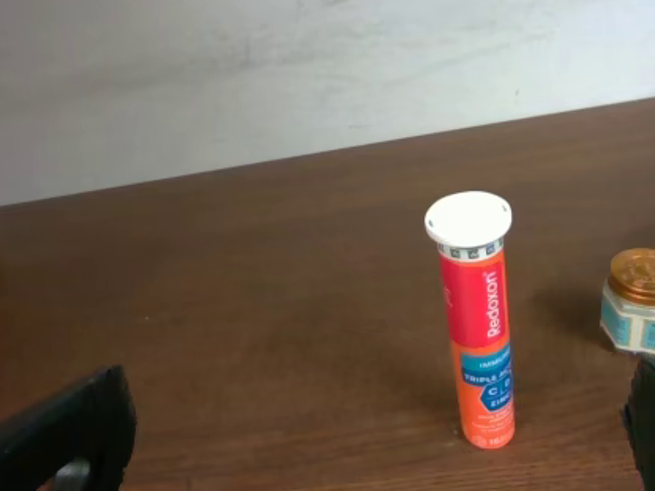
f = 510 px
Q: If the container near (469, 217) were nudged away from the picture's centre line, which way would it travel, right or left?
A: right
Q: Would swinging the camera right bring the container near (469, 217) closer to the middle of the image?
A: yes
